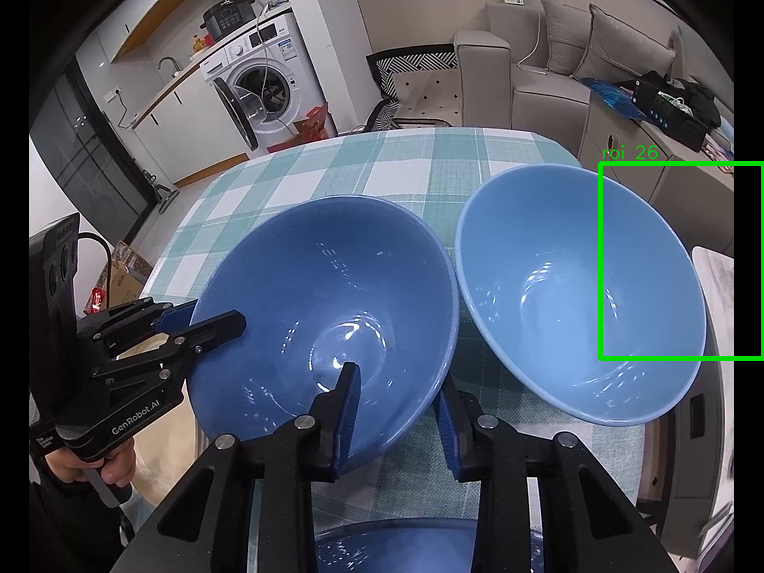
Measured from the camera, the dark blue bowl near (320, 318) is 198 mm away.
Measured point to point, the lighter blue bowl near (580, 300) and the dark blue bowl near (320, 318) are 199 mm apart.
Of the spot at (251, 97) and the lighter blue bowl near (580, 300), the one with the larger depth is the spot at (251, 97).
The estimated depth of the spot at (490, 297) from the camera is 151 mm.
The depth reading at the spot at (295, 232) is 178 mm.
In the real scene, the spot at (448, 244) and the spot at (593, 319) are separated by 141 mm, point to point.
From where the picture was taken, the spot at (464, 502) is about 138 mm away.
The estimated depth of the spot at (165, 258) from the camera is 354 mm.
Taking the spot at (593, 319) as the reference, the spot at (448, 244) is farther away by 76 mm.
